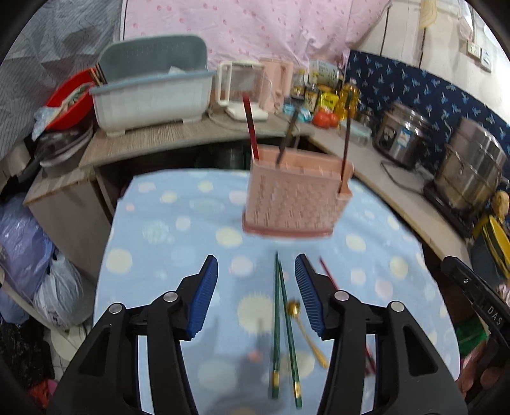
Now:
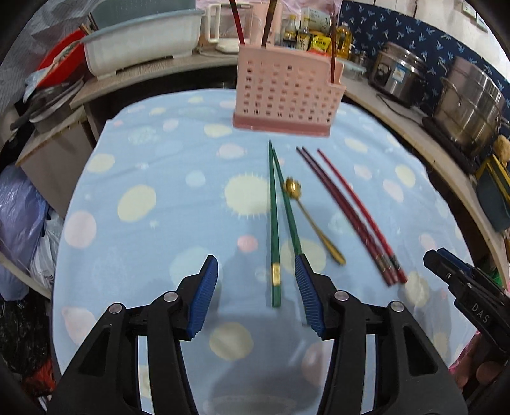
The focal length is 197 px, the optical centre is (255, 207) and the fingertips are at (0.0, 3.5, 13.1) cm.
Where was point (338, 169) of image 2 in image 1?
[335, 278]
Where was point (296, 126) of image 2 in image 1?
[302, 233]
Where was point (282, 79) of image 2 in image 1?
[293, 194]
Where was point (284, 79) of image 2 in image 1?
[295, 193]
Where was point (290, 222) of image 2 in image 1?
[289, 337]
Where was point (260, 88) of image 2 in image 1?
[271, 202]
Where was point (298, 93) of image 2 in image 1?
[307, 206]
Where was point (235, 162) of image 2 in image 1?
[246, 280]
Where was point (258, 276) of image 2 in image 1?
[263, 378]
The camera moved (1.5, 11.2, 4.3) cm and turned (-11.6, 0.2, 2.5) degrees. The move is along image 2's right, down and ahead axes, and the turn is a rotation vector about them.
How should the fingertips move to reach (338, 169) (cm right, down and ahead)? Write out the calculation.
In image 1: (335, 278)
Lens distortion: too large to triangulate
Depth by eye ~ 28.1 cm
Right of the camera ~ 12.9 cm
Down from the camera ~ -5.9 cm
Offset = (right, down, depth) - fingertips = (12.9, -5.9, 28.1) - (0.0, 3.5, 13.1) = (12.9, -9.4, 15.0) cm
Between the fingers? no
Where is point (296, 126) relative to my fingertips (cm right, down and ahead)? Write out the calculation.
In image 1: (302, 233)
Lens distortion: too large to triangulate
Depth by eye ~ 31.9 cm
Right of the camera ~ 7.2 cm
Down from the camera ~ -14.1 cm
Offset = (right, down, depth) - fingertips = (7.2, -14.1, 31.9) - (0.0, 3.5, 13.1) = (7.2, -17.6, 18.8) cm
Between the fingers? no
